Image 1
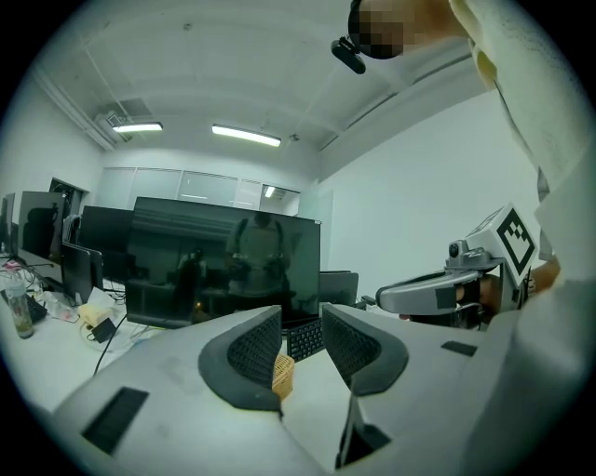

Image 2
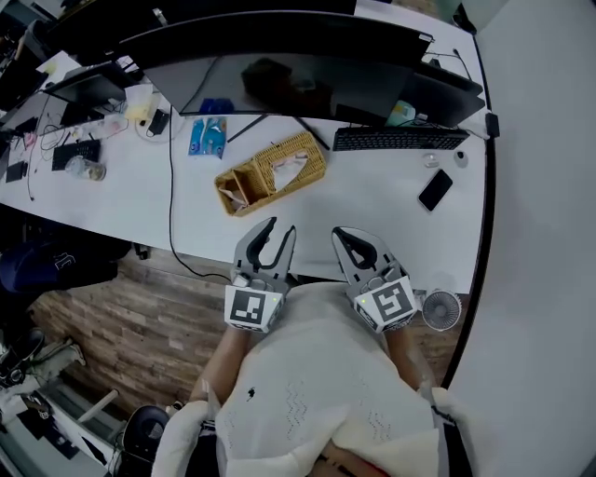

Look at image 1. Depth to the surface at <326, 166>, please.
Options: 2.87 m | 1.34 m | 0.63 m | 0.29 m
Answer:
2.87 m
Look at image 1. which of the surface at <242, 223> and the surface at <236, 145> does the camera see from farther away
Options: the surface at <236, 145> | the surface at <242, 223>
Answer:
the surface at <236, 145>
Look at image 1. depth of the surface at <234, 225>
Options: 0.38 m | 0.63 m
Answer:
0.38 m
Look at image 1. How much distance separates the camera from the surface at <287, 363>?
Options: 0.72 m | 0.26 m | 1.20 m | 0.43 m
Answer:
0.26 m
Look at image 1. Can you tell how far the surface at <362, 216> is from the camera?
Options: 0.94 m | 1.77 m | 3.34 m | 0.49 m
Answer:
1.77 m
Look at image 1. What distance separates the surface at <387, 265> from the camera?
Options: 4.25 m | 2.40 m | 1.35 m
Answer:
1.35 m
